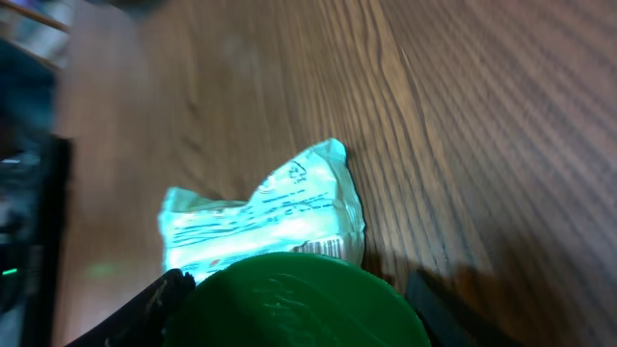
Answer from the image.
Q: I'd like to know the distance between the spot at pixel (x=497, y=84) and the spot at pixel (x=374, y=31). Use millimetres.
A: 81 mm
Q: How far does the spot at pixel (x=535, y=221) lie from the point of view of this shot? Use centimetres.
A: 13.1 cm
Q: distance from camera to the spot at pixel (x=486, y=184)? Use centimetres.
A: 14.4 cm
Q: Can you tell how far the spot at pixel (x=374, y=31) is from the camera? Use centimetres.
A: 19.5 cm
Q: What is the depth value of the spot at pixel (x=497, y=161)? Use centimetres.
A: 14.4 cm
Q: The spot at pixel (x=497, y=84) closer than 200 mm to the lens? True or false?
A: True
